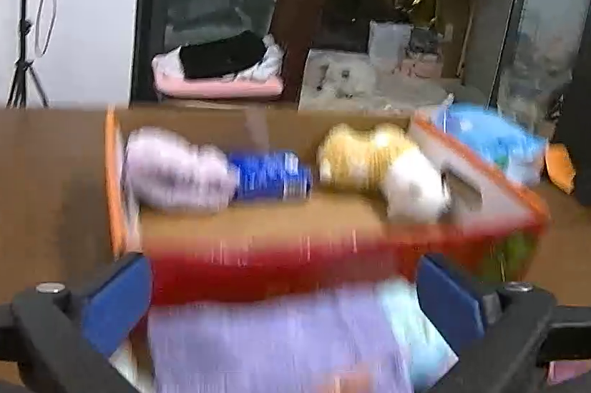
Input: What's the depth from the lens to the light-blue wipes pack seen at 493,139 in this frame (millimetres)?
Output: Its depth is about 579 millimetres.
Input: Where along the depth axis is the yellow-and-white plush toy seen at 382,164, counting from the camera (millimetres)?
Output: The camera is 504 millimetres from the yellow-and-white plush toy seen at 382,164.
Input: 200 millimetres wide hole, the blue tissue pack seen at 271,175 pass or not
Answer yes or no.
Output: yes
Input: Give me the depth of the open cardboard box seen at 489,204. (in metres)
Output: Depth: 0.45 metres.
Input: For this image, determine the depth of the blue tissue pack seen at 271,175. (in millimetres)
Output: It's 482 millimetres away.
